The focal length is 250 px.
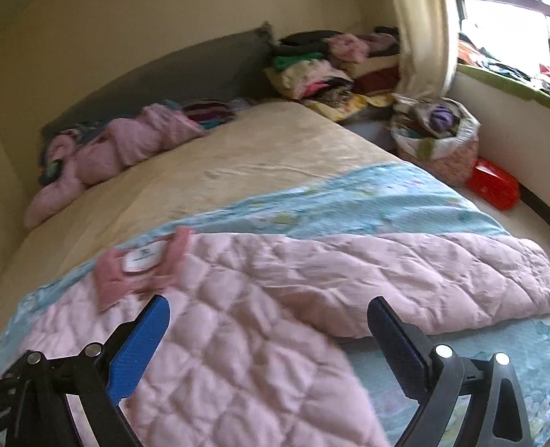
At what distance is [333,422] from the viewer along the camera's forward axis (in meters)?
0.153

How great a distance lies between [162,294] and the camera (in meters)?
0.342

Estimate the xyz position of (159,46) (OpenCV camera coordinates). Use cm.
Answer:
(-93.4, -147.7, 146.3)

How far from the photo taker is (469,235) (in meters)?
0.296

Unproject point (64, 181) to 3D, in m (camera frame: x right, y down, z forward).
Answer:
(-1.253, -0.268, 1.041)

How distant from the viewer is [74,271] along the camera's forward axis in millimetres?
456

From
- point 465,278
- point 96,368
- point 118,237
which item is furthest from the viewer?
point 118,237

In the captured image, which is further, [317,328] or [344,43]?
[344,43]

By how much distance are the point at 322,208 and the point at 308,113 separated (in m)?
0.804

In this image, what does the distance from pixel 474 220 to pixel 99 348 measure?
50.5 cm

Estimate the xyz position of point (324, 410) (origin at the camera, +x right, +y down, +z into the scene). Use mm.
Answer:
(45, 162, 165)

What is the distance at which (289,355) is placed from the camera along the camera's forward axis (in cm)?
22.4

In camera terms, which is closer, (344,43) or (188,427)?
(188,427)

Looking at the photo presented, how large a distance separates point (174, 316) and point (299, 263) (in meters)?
0.189

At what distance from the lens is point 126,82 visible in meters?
1.437

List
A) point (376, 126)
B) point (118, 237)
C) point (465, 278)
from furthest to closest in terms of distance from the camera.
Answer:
point (376, 126) > point (118, 237) > point (465, 278)

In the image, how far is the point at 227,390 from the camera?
0.204 m

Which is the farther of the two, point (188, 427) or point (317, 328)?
point (317, 328)

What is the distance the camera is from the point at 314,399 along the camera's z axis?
0.177 m

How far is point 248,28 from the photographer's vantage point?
1.563 m

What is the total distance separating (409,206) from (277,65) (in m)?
1.384

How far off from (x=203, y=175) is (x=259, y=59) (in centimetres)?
136.4

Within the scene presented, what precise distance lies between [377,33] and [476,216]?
5.621 feet
